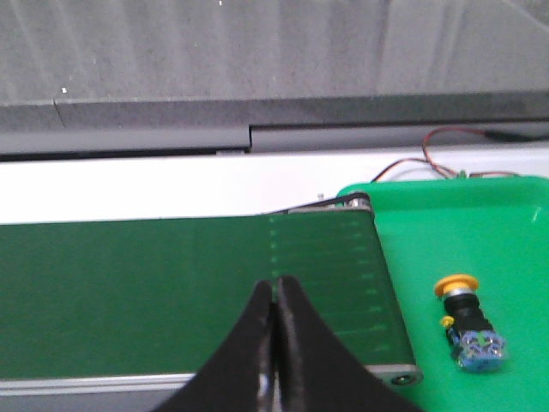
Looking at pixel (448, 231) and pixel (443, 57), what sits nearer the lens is pixel (448, 231).
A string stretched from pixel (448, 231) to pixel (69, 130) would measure 454mm.
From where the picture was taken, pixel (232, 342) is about 81mm away.
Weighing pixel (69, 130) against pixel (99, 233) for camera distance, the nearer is pixel (99, 233).
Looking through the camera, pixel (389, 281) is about 330mm away.
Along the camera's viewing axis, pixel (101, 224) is 376mm out.
